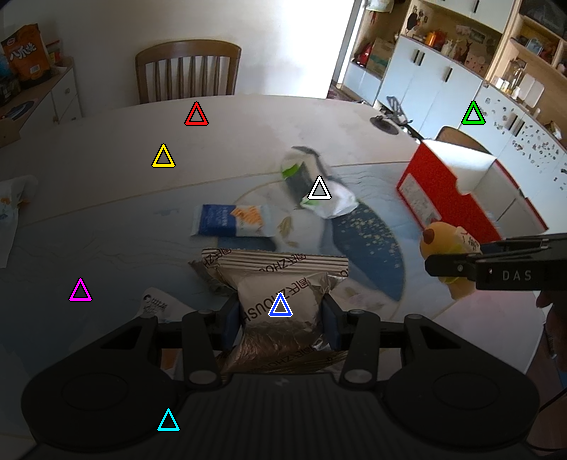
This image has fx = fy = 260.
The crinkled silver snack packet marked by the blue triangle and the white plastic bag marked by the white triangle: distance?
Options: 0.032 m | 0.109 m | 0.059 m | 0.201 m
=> 0.201 m
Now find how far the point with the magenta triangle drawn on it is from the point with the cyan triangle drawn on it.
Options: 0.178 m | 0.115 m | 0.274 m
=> 0.274 m
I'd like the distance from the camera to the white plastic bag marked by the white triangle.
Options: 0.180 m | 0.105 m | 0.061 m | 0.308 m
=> 0.308 m
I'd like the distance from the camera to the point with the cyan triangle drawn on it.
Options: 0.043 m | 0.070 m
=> 0.043 m
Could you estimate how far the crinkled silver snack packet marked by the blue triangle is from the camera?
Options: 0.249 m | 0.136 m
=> 0.136 m
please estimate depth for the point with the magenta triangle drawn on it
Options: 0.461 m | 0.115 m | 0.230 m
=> 0.230 m
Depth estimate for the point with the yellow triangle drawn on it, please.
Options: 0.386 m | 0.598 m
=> 0.386 m
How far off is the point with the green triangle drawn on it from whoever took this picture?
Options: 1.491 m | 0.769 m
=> 1.491 m
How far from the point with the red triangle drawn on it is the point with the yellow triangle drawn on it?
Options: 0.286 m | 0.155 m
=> 0.155 m
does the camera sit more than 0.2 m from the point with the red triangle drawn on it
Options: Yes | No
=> Yes
